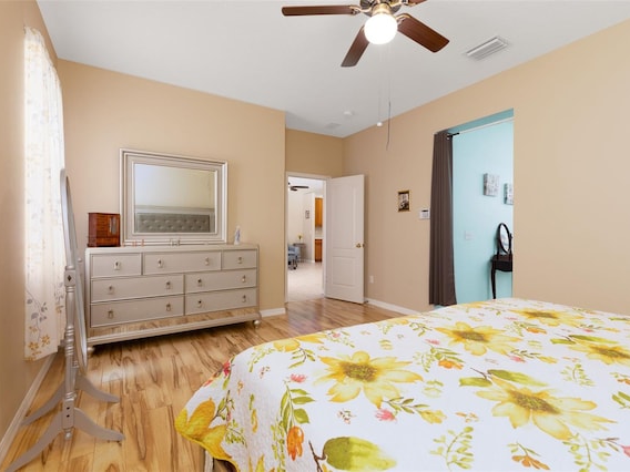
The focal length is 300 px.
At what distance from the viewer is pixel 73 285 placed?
5.30ft

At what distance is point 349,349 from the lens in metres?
1.11

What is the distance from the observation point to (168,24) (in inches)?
98.2

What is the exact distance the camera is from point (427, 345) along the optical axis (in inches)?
45.1

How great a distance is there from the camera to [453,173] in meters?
3.87

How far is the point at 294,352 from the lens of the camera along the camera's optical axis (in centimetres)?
109

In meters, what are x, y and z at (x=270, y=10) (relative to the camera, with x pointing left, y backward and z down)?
(0.34, -2.30, -1.70)

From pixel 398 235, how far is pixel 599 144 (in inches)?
92.5

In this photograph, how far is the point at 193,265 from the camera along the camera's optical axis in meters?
3.25

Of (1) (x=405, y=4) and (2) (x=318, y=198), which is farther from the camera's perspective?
(2) (x=318, y=198)

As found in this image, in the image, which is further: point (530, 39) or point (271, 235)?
point (271, 235)

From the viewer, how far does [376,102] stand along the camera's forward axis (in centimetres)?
390

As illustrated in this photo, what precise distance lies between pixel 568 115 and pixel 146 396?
13.4 feet

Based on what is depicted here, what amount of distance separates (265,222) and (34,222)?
2.42 m

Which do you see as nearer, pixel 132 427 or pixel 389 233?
pixel 132 427

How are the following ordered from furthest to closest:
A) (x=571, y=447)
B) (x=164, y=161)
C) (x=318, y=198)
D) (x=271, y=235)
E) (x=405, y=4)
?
(x=318, y=198) > (x=271, y=235) > (x=164, y=161) > (x=405, y=4) > (x=571, y=447)

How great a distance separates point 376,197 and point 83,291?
379 cm

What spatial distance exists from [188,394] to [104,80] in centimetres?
320

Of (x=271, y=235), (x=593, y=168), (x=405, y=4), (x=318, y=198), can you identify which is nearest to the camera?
(x=405, y=4)

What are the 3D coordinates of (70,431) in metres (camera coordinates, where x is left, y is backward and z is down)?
(1.32, -1.68, 1.06)

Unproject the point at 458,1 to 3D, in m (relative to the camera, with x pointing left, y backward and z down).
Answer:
(-1.03, -2.14, -1.68)

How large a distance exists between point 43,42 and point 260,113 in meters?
2.19

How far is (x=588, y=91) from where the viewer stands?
8.20 feet
